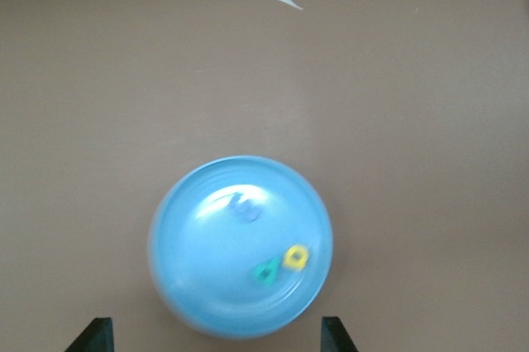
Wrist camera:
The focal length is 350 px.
Q1. Does reaching the blue plate at (210, 269) mean moving the hand left or right?
A1. Left.

Q2. Looking at this photo, what's the depth of the blue plate at (210, 269)?
A2. About 0.404 m.

